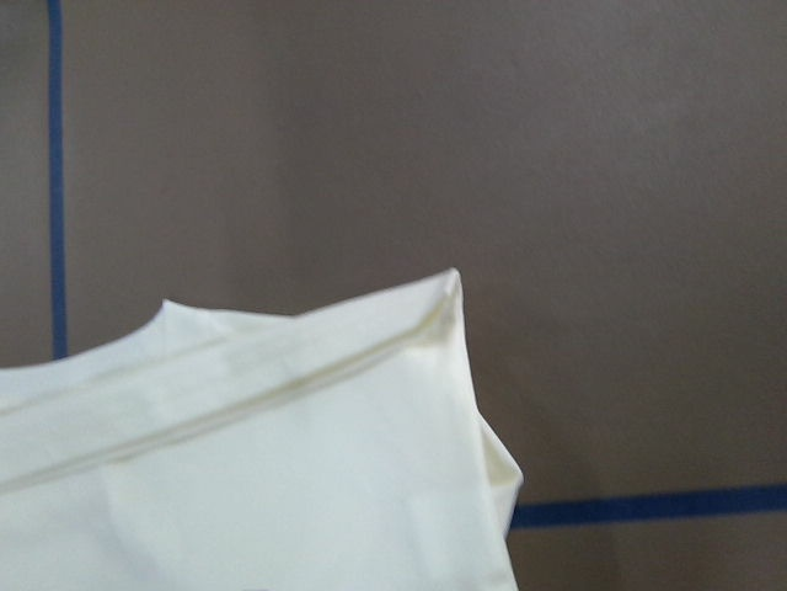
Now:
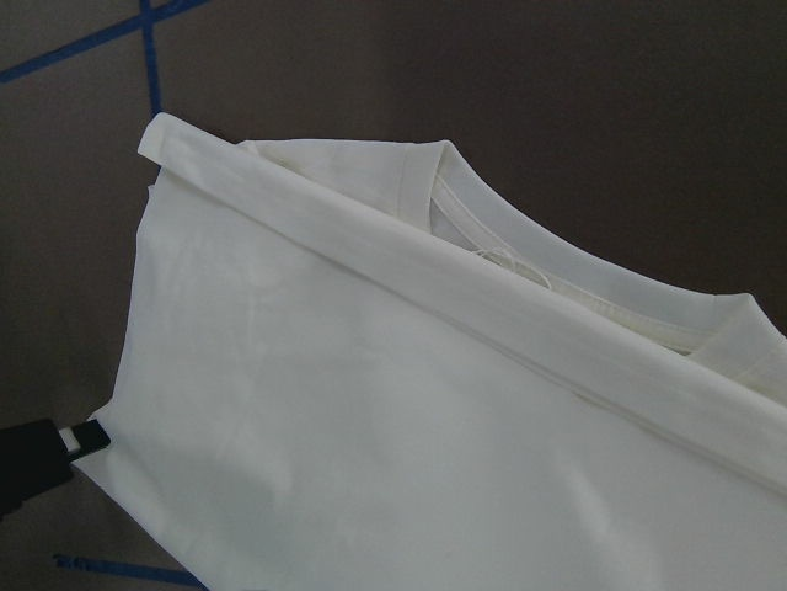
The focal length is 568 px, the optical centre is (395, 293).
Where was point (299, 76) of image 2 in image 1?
out of view
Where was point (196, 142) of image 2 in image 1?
out of view
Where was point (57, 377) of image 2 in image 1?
out of view
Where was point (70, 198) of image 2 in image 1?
out of view
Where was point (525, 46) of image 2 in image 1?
out of view
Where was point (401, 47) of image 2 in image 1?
out of view
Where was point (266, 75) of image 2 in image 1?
out of view
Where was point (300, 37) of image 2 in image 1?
out of view
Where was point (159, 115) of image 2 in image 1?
out of view
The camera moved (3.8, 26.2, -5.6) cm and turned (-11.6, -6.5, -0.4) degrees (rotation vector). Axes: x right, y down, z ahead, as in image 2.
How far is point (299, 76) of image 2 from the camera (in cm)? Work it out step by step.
Match in image 1: out of view, so can't triangulate
Estimated depth ≈ 34.4 cm
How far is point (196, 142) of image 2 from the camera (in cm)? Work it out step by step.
Match in image 1: out of view, so can't triangulate
Estimated depth ≈ 37.3 cm
